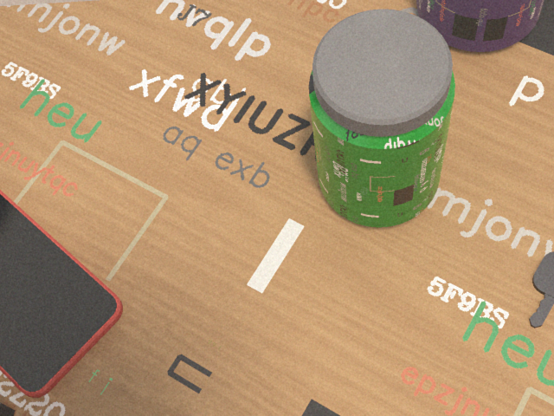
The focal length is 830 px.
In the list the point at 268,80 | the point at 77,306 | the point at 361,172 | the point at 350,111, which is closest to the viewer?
the point at 350,111

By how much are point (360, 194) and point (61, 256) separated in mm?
187

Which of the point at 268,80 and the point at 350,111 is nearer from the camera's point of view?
the point at 350,111

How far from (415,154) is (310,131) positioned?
12.5 centimetres

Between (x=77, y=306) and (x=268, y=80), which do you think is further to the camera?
(x=268, y=80)

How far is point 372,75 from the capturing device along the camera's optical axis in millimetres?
406

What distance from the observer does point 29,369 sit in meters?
0.478

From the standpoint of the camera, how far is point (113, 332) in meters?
0.492

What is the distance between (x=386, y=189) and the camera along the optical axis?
17.78 inches

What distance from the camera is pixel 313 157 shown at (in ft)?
1.734

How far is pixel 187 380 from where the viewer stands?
475 mm

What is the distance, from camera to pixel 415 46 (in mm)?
411

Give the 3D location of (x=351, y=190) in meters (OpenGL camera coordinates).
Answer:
(0.041, 0.010, -0.462)

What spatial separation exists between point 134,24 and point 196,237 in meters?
0.174

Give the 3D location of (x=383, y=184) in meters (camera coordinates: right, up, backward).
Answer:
(0.057, 0.013, -0.446)

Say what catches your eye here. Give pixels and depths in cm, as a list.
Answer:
- jar (381, 115): 39.6 cm
- phone (6, 281): 50.3 cm

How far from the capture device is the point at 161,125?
550 mm

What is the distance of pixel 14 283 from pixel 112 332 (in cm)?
6.8
